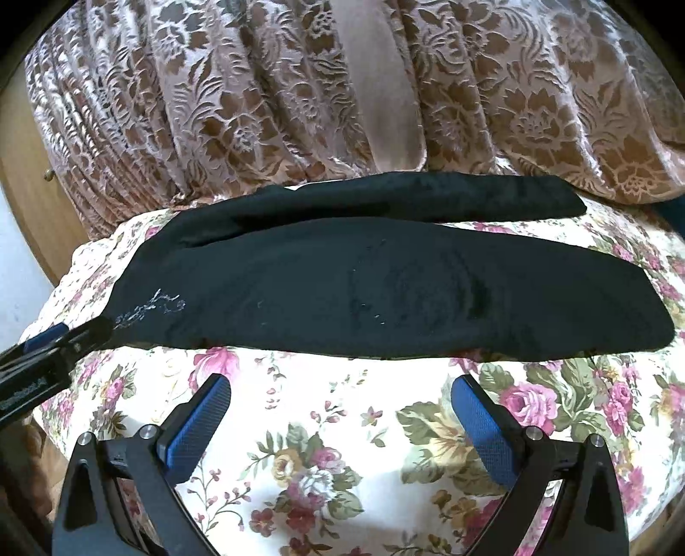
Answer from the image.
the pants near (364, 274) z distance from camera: 257 mm
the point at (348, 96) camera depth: 414 mm
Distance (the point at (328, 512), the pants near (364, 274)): 207 mm
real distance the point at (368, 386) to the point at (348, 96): 519 mm
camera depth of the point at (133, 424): 171 mm
